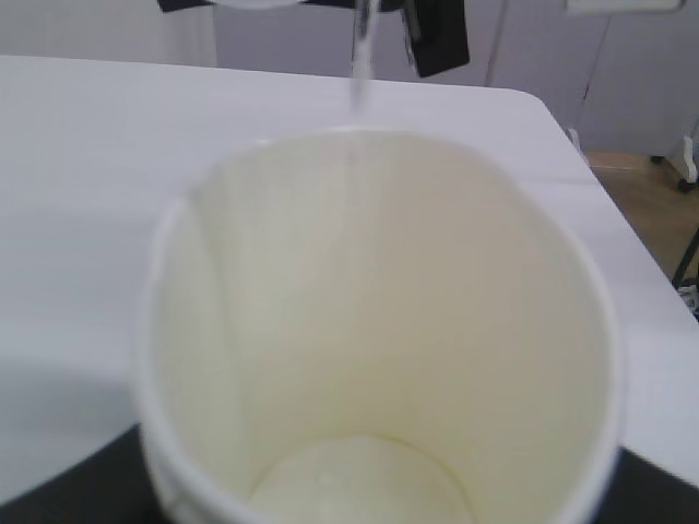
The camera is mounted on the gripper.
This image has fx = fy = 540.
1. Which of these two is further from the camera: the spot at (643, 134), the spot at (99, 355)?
the spot at (643, 134)
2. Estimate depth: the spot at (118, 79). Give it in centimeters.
I'd estimate 44.7 centimeters.
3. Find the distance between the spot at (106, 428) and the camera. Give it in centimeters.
It's 18.5 centimeters away.
